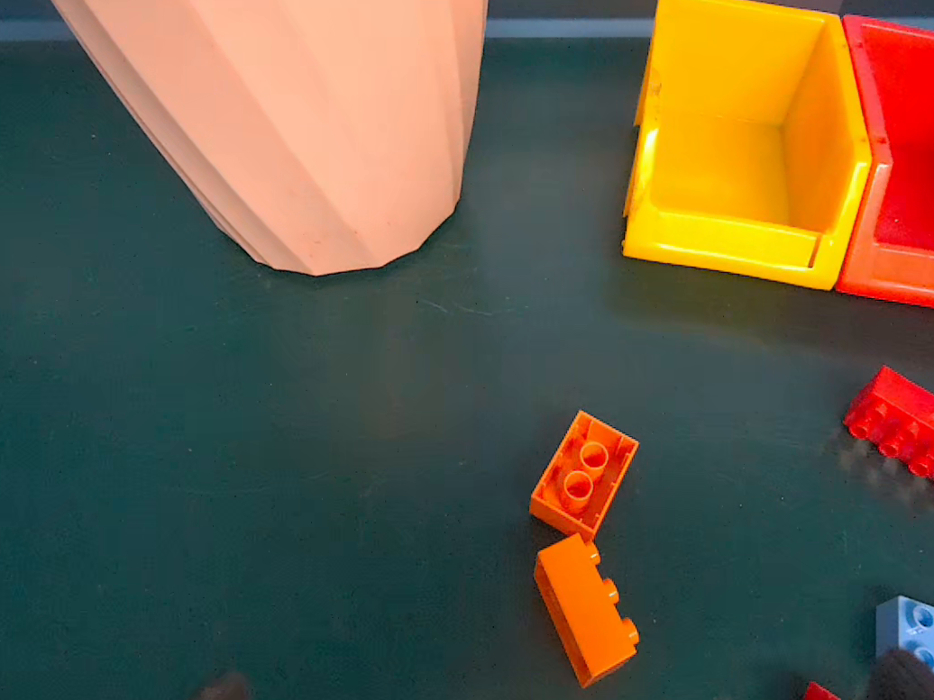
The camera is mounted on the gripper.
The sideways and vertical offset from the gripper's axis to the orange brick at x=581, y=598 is 1.6 centimeters to the right and 10.2 centimeters down.
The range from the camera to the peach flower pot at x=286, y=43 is 22.0 centimeters.
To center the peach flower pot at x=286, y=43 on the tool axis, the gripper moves 9.1 centimeters to the left and 8.1 centimeters up.
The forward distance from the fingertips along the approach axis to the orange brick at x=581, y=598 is 11.0 centimeters.
